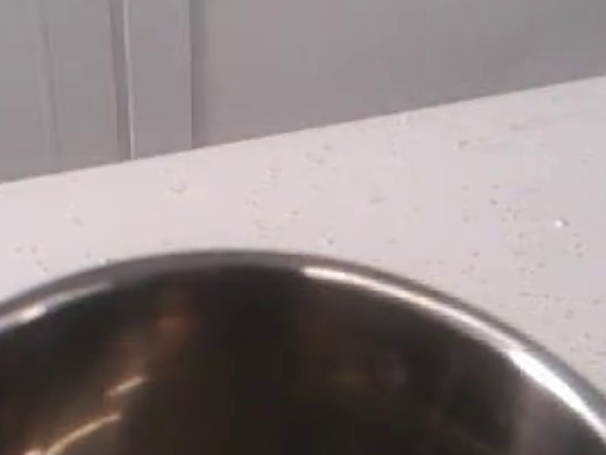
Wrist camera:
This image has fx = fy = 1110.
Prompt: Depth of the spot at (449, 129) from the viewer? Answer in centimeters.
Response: 48.4

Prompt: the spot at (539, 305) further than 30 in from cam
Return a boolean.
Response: False

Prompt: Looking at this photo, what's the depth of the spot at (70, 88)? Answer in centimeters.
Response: 90.7

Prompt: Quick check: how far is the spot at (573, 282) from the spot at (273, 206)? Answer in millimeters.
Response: 114

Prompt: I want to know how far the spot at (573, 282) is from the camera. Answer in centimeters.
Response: 40.1

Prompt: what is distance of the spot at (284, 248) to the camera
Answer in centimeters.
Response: 42.3

